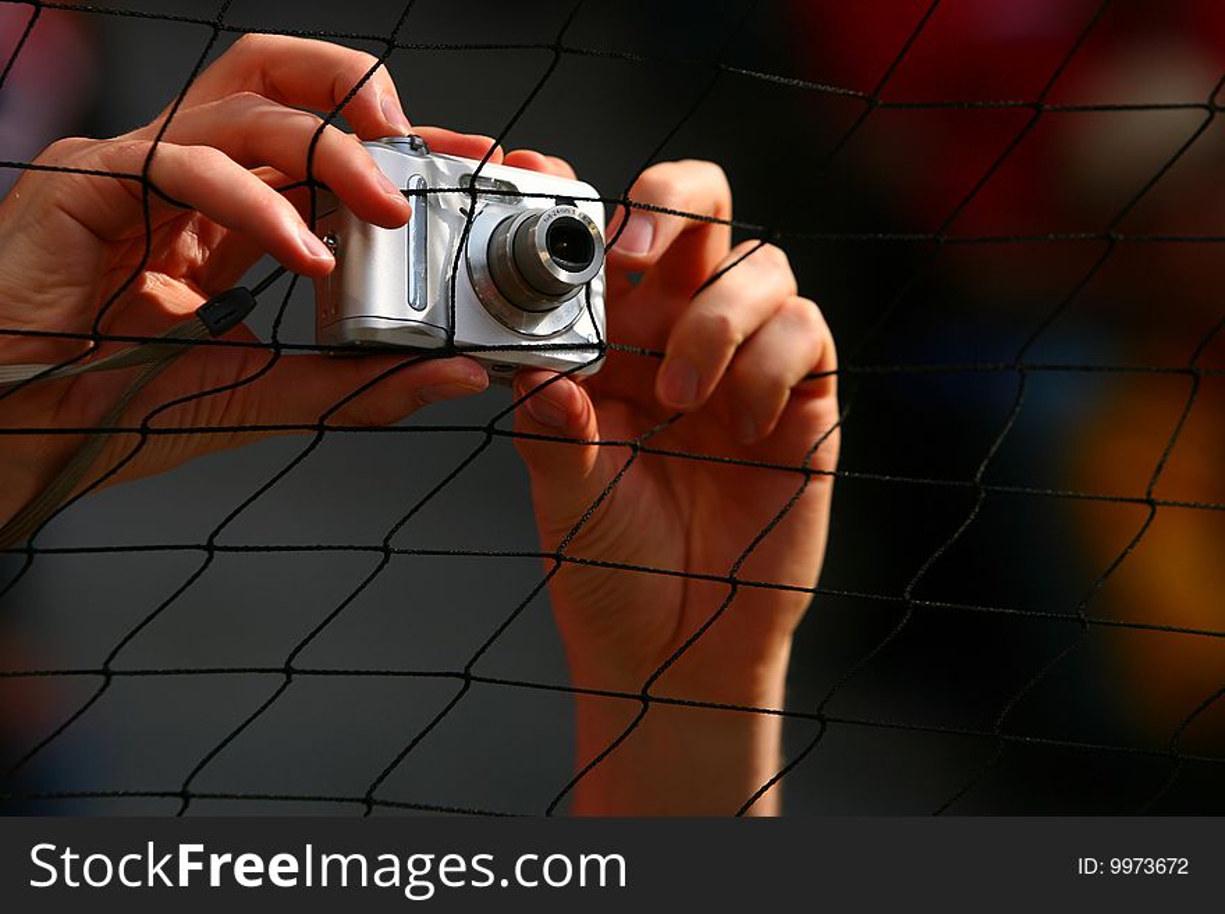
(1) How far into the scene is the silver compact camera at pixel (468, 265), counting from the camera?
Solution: 21.2 in
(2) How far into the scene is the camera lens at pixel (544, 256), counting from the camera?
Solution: 20.7 in
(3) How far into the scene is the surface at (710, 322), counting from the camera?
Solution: 24.4 in
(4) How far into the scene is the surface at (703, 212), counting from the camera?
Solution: 25.6 in
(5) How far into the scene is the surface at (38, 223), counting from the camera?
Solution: 20.5 in
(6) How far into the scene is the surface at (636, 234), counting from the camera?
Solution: 24.5 in
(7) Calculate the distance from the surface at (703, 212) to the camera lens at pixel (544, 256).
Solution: 5.5 in
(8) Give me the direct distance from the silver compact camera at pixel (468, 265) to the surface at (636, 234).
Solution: 4.1 in
